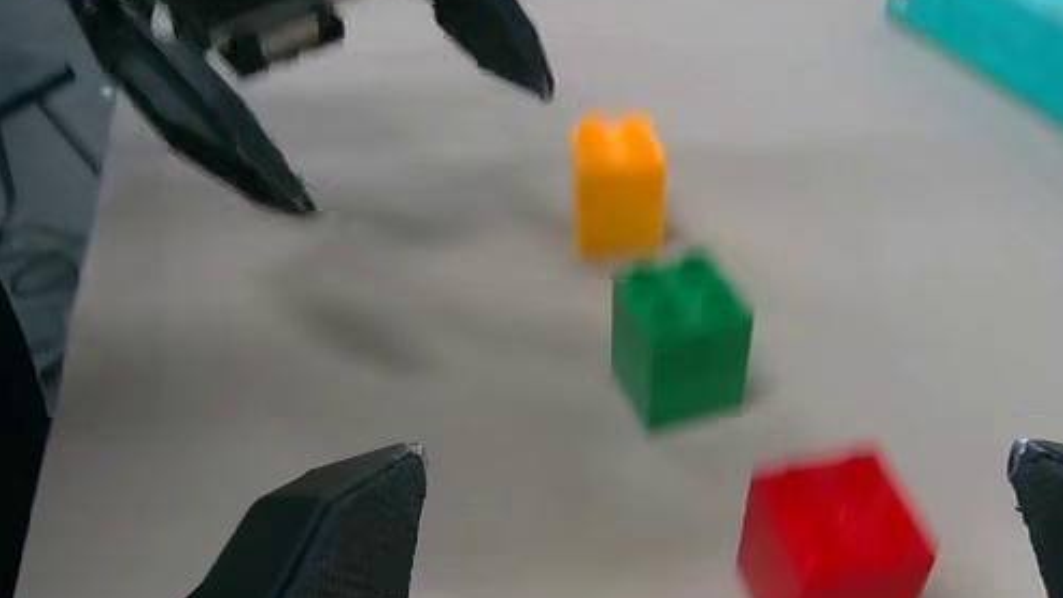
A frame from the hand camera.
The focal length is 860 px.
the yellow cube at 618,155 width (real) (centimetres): 3.0
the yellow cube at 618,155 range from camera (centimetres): 28.1
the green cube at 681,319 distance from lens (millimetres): 219
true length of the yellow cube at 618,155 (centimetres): 4.6
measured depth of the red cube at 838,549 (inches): 6.5
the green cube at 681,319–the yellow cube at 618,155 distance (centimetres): 8.7
